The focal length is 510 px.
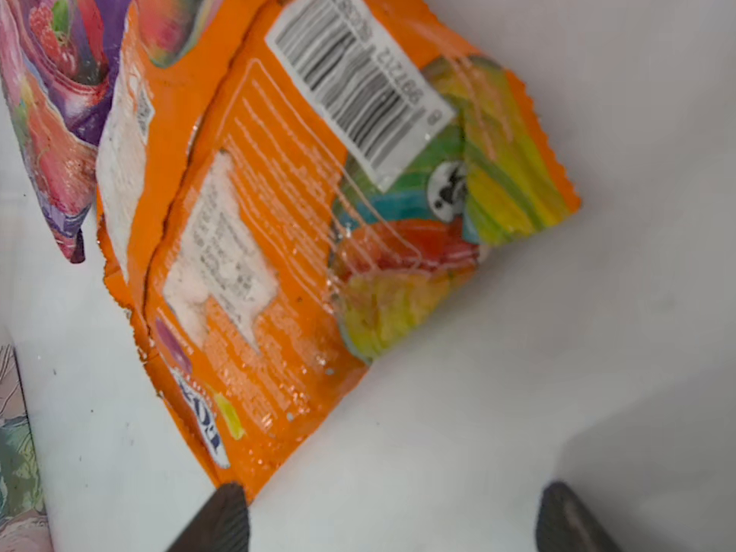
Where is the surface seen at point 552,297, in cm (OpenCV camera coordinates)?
(3.5, 0.3, 9.5)

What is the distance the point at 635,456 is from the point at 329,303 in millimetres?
60

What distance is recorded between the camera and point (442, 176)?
0.084 meters

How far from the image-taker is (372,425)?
0.133 metres

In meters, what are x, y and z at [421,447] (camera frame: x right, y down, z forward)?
(0.013, 0.036, 0.122)

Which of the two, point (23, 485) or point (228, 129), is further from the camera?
point (23, 485)

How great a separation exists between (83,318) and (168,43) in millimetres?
201

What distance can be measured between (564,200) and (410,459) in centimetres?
7.1

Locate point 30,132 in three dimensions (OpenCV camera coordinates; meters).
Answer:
(-0.136, -0.055, 0.207)

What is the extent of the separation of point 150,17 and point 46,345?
0.890 feet

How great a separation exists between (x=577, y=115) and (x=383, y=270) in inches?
1.71

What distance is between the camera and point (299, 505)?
0.159 metres

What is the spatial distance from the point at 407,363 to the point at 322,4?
7.5 cm

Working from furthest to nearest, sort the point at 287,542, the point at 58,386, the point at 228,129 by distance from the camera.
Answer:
the point at 58,386 > the point at 287,542 > the point at 228,129

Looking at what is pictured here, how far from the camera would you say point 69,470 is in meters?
0.319

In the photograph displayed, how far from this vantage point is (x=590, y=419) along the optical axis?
93 millimetres

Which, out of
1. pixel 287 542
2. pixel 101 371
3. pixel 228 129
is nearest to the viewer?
pixel 228 129

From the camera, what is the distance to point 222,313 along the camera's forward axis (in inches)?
4.84

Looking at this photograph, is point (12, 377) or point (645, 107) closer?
point (645, 107)

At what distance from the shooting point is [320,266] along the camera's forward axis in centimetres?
10.1

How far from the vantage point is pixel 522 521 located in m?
0.106

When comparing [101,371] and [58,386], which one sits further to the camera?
[58,386]

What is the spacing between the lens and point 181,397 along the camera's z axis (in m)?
0.153
